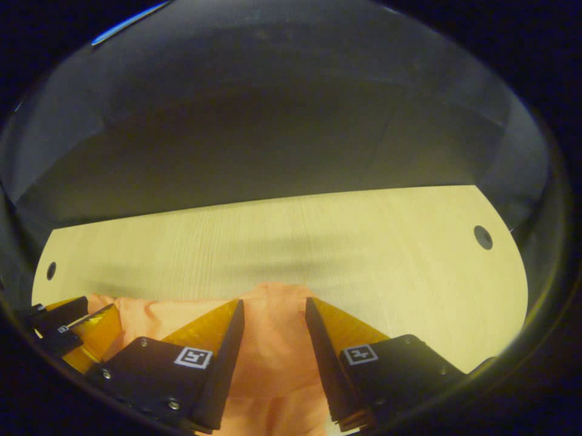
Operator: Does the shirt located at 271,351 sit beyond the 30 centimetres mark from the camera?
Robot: Nope.
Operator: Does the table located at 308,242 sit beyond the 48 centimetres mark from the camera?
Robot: Nope.
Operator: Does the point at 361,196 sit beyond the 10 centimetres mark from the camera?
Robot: Yep.
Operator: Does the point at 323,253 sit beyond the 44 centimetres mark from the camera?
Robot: Nope.
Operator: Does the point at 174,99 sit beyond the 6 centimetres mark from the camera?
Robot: Yep.
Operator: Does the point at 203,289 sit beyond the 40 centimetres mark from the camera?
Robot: Nope.
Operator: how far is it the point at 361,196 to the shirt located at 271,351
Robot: Approx. 30.4 centimetres.
